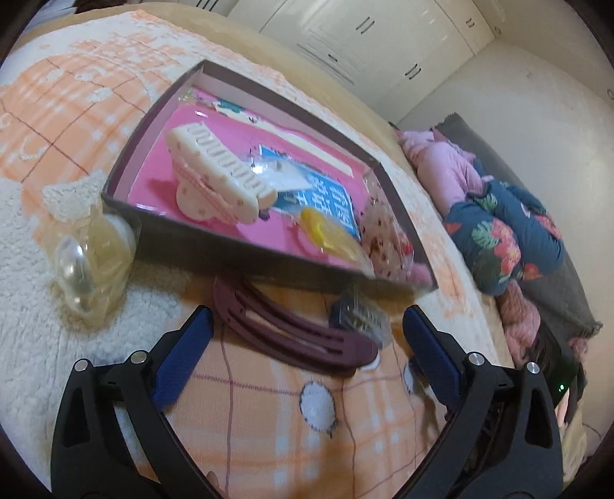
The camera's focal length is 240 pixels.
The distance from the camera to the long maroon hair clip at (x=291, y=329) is 12.5 cm.
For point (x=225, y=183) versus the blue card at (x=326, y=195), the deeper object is the blue card at (x=326, y=195).
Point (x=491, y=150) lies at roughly 139.2 cm from the camera.
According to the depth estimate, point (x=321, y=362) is 12.4 cm from the camera.
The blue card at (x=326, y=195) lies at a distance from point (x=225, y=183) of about 14.8 cm.
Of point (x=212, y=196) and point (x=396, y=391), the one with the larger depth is point (x=396, y=391).
